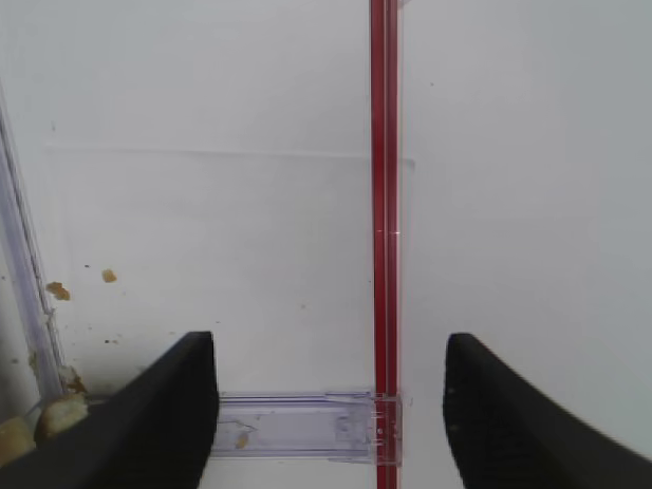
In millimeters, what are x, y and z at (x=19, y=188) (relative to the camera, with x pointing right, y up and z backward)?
(-133, 24, -227)

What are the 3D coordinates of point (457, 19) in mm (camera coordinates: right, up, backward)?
(50, 85, -194)

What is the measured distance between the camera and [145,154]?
0.717ft

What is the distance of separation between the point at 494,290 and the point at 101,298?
180 millimetres

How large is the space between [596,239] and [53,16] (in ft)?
0.78

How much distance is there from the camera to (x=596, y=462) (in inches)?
2.74

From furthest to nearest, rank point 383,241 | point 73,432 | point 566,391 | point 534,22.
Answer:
point 566,391, point 383,241, point 534,22, point 73,432

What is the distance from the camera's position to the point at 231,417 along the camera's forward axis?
26.2cm

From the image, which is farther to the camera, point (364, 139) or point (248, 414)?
point (248, 414)

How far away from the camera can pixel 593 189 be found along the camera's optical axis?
213mm

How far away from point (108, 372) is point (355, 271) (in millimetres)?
132

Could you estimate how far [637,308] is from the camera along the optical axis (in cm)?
23.1

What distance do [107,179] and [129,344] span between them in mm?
81

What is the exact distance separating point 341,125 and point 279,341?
10.6cm

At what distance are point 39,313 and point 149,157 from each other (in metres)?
0.10

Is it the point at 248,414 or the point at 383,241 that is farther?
the point at 248,414

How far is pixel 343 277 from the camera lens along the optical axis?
0.765 feet

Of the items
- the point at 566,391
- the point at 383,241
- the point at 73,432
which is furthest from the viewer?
the point at 566,391

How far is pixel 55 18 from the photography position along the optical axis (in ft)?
0.66

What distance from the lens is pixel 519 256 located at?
225 mm

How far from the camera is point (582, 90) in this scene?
20.0cm

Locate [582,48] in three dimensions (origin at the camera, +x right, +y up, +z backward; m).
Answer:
(0.098, 0.075, -0.195)
